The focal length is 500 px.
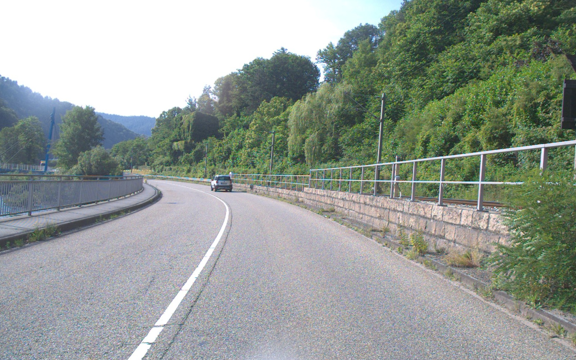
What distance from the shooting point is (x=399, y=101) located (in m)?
54.3

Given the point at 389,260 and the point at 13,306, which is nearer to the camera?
the point at 13,306

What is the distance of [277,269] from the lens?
27.8ft

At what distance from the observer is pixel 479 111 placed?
31.3 metres

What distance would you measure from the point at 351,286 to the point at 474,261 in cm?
275

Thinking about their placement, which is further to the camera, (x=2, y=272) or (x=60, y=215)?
(x=60, y=215)

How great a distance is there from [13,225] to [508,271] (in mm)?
11454

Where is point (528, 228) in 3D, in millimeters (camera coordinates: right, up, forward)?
(3178, -608, 6566)

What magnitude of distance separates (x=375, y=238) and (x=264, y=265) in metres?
5.03

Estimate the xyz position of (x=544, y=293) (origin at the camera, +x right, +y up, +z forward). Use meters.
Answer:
(3.14, -1.32, 6.08)

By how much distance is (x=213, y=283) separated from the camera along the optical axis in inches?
285

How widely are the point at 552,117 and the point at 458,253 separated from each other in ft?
56.7

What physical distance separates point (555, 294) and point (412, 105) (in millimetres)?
44416

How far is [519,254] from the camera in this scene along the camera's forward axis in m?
6.28

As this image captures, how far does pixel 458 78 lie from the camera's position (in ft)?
149

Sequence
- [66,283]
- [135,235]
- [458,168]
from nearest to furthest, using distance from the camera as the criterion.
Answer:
[66,283], [135,235], [458,168]

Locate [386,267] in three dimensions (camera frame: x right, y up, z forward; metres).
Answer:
(1.72, -1.46, 8.74)

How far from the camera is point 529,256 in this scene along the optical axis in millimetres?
6187

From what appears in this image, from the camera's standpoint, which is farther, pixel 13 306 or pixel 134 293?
pixel 134 293

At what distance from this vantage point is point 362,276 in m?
7.84

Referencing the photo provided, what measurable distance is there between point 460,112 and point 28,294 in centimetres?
3201

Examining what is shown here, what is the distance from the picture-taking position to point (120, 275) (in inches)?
305

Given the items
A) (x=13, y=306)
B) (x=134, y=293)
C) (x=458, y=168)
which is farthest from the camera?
(x=458, y=168)
